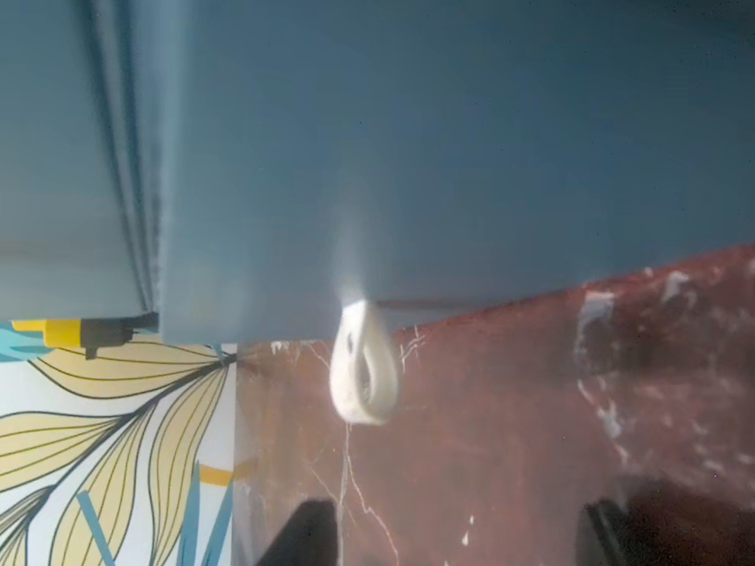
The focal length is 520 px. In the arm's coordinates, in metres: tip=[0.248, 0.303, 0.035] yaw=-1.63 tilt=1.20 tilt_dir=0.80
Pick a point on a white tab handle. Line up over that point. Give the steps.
White tab handle: at (363, 371)
Spot straight below the gripper: (567, 506)
Offset right in the picture ~ -0.005 m
Offset up in the picture ~ 0.025 m
Picture right, in the arm's axes = (cos(yaw), sin(yaw)) = (cos(-1.63), sin(-1.63)) = (-0.059, -0.998)
Picture up, in the arm's axes = (-sin(yaw), cos(yaw)) = (0.998, -0.059)
Move = offset right * picture right + offset up * picture up = -0.005 * (-0.059, -0.998) + 0.025 * (0.998, -0.059) = (0.025, 0.004) m
Goal = tip + move = (0.248, 0.303) + (0.025, 0.004) = (0.273, 0.307) m
Distance to move = sqrt(0.025**2 + 0.004**2) = 0.025 m
Lined up to begin with (within 0.02 m)? 0.025 >= 0.02, so no
